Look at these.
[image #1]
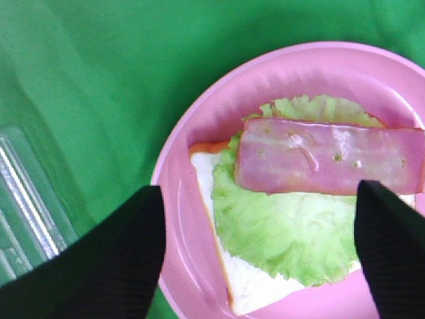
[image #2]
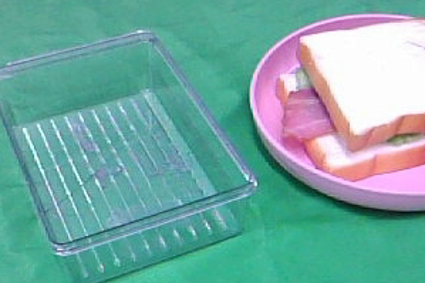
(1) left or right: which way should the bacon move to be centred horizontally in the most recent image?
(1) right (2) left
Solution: (2) left
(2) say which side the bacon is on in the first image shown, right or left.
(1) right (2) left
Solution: (1) right
